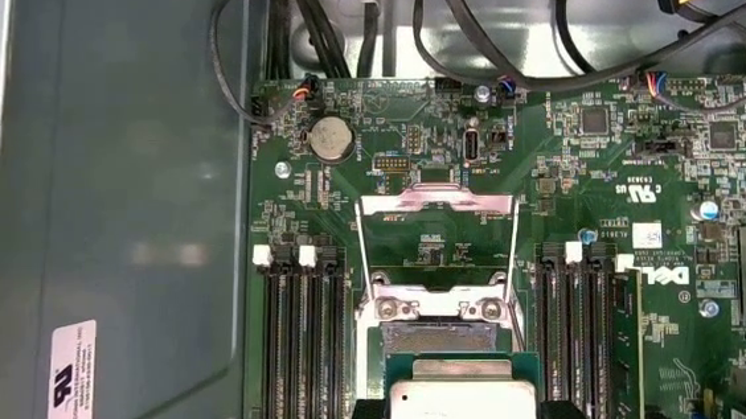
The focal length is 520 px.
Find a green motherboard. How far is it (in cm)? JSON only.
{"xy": [624, 194], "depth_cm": 24.0}
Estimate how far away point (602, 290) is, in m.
0.232
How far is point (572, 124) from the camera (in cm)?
24.4
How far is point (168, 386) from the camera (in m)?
0.182
